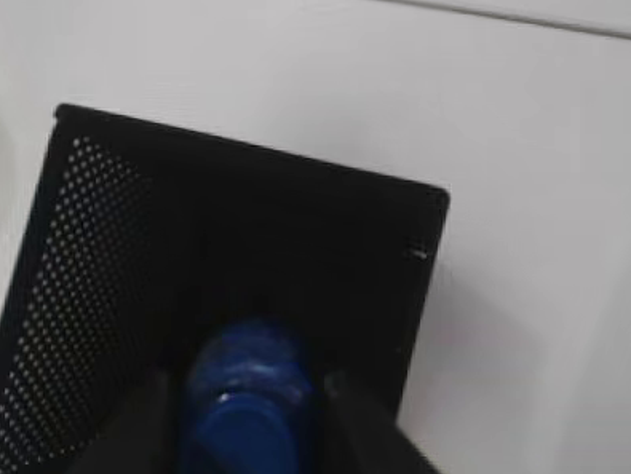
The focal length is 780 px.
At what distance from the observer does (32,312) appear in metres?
0.148

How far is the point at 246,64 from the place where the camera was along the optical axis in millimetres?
257

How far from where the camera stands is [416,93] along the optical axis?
0.818 ft

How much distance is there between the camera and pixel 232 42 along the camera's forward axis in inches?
10.18

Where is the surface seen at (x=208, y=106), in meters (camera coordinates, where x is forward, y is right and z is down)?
(0.256, -0.035, -0.043)

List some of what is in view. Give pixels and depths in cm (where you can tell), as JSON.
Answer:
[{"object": "sharpener", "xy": [245, 466], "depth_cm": 10.3}, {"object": "holder", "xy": [103, 292]}]

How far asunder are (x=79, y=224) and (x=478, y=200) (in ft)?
0.426

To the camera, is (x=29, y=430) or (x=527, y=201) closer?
(x=29, y=430)

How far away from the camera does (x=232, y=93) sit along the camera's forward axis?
256mm

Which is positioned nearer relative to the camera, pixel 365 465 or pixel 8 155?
pixel 365 465

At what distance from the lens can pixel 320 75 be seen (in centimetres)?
25.3

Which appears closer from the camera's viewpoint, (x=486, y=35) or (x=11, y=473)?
(x=11, y=473)

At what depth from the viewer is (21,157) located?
0.852 ft

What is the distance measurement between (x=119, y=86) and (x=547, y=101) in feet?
0.450

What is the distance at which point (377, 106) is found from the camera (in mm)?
250

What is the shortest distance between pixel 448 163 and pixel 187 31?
0.097 metres

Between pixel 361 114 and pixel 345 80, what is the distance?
0.041ft

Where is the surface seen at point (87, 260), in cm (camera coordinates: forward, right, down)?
(15.9, -4.7, 0.5)
